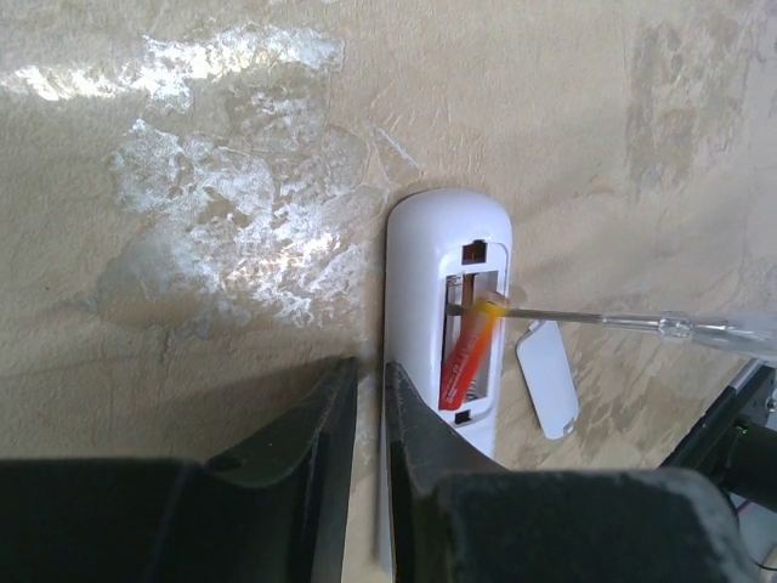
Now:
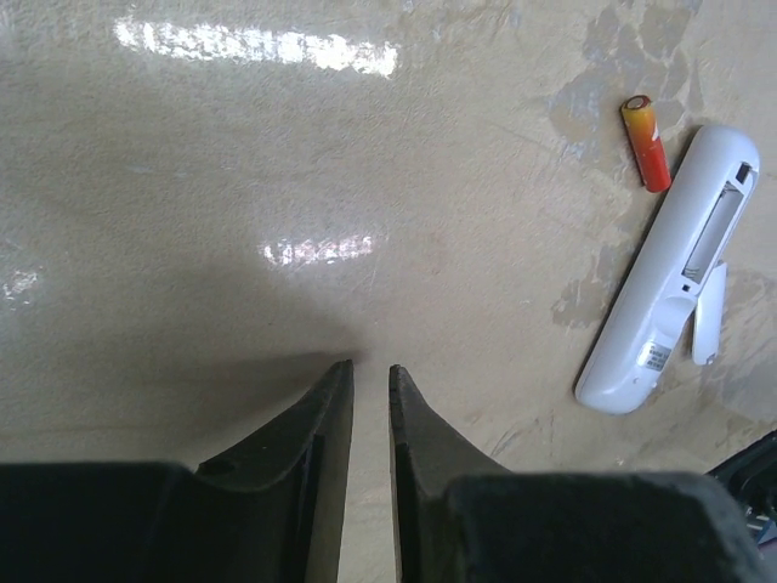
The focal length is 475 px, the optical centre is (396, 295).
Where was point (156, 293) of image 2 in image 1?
out of view
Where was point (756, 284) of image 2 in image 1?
[613, 309]
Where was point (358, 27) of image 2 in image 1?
out of view
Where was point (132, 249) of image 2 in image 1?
out of view
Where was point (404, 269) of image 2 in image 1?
out of view
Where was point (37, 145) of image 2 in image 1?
out of view
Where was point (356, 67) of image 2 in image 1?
out of view
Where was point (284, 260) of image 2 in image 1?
out of view
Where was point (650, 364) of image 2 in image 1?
hidden
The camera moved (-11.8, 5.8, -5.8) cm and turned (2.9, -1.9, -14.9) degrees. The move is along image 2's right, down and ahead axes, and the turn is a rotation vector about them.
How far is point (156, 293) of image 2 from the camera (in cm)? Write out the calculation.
Same point in image 1: out of view, so can't triangulate
Depth ≈ 12.0 cm
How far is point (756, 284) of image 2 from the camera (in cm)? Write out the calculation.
Same point in image 1: (613, 309)
Lens distortion: small
With the camera's turn undone = (613, 309) rotated by (-2.9, 1.9, 14.9) degrees = (619, 392)
Parallax in x = 619 − 756 = -137 px
Pixels from centre = 619 − 396 = 223 px
Depth = (focal length × move right − pixels from centre × move ahead) / parallax = (475 × (-11.8) − 223 × (-5.8)) / (-137) = (-5605 − (-1293.4)) / (-137) = -4311.6 / (-137) = 31.5 cm
